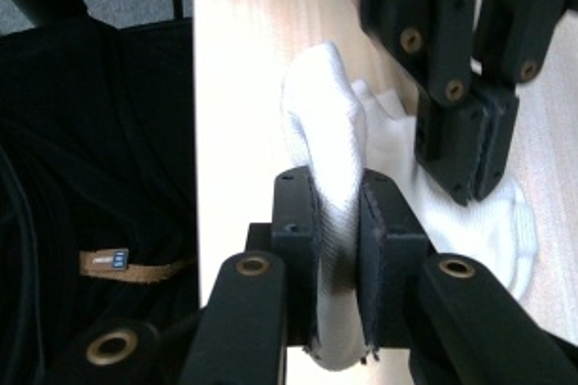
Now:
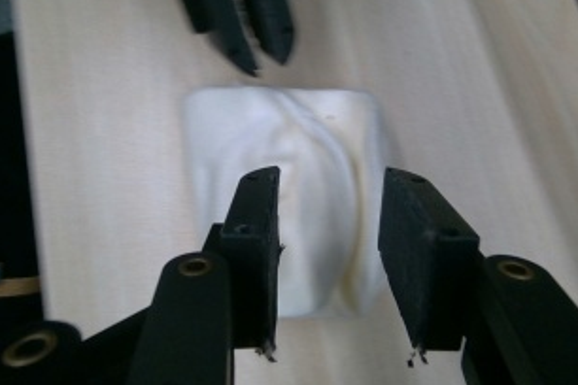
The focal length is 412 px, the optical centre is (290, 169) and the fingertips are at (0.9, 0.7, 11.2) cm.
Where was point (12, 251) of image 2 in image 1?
[140, 239]
